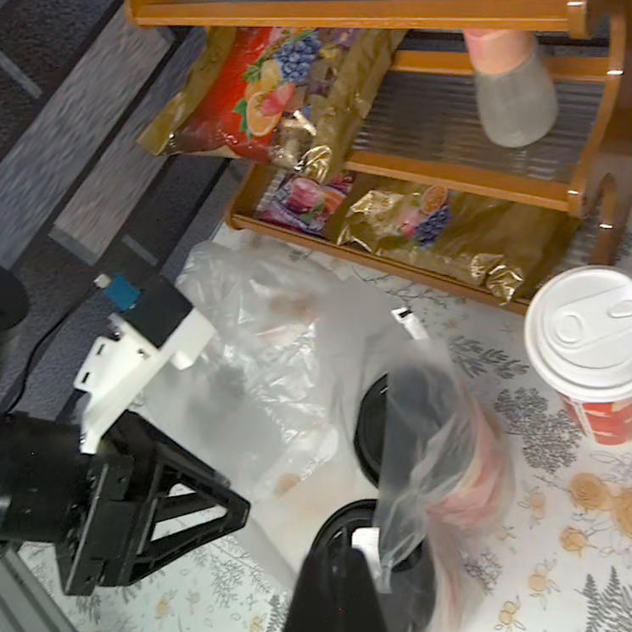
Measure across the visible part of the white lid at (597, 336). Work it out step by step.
True size ≈ 8.4 cm
Edge pixels: (597, 266), (597, 401)
Size in the image = 401 − 266 = 135 px
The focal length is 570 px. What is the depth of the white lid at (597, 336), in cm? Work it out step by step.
Depth = focal length × true size / size in the image = 570 × 8.4 / 135 = 35.5 cm
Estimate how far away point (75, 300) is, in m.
0.76
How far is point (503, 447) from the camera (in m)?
0.53
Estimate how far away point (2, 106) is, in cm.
63.9
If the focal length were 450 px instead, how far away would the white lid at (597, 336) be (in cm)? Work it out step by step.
Depth = focal length × true size / size in the image = 450 × 8.4 / 135 = 28.0 cm
